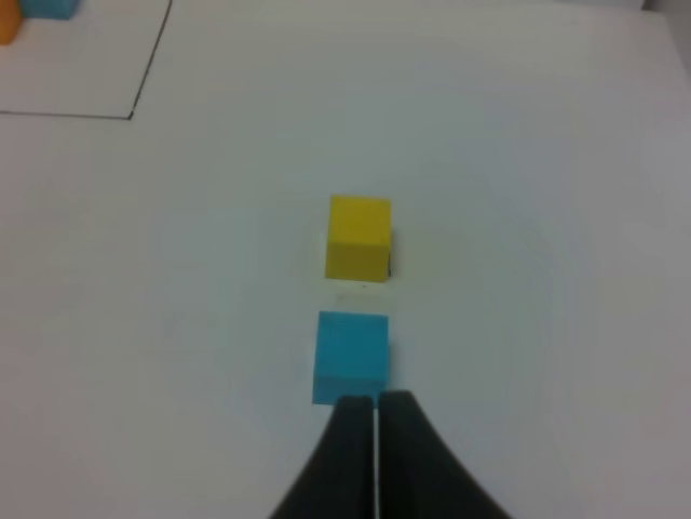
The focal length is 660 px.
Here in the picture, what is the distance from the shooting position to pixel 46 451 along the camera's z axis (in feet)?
1.16

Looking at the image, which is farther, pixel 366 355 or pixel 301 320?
pixel 301 320

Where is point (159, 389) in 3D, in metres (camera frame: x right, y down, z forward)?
(-0.108, 0.074, 0.378)

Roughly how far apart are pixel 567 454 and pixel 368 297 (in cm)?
14.9

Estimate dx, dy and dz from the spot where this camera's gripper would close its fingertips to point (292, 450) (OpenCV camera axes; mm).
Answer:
(-33, 74, 242)

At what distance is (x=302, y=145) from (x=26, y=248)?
20.8 cm

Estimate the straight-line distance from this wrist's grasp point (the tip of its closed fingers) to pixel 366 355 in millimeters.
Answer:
238

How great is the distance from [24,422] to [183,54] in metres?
0.34

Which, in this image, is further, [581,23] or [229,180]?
[581,23]

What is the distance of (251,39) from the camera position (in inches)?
23.16

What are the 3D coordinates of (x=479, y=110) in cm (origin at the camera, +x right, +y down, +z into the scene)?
(11.0, -12.5, 55.2)

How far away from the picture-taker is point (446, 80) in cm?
57.3

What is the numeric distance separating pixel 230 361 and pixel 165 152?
186 millimetres

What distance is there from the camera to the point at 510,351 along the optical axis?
410 millimetres

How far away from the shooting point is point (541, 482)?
36.1 centimetres

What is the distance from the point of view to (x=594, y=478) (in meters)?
0.36

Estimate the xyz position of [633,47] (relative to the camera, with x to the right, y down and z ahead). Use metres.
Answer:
(0.268, -0.200, 0.623)

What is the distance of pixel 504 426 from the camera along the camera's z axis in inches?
14.94

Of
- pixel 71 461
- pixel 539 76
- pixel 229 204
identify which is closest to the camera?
pixel 71 461

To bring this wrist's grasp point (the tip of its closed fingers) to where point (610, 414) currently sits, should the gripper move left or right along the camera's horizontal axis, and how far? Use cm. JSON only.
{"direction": "right", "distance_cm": 15.2}

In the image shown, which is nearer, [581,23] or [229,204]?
[229,204]

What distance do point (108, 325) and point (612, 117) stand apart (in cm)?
43.0

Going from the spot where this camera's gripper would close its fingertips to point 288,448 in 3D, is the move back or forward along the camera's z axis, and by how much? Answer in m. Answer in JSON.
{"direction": "forward", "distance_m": 0.242}

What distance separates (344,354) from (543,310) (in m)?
0.15

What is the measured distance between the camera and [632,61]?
60.9 centimetres

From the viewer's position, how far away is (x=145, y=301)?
0.41m

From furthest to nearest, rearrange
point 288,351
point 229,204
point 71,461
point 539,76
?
point 539,76 > point 229,204 > point 288,351 > point 71,461
